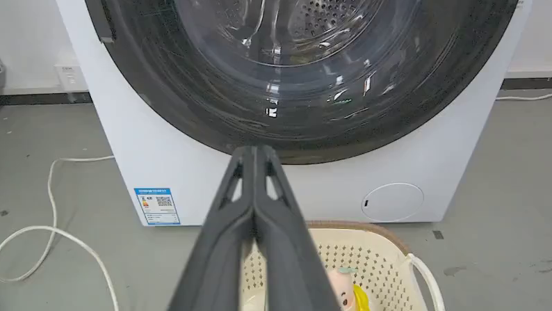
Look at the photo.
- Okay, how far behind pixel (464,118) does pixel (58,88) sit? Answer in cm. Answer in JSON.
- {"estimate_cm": 56.2}
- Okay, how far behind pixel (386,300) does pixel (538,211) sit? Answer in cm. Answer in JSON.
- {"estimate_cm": 19.2}
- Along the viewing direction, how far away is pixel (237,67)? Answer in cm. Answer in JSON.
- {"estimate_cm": 49.1}
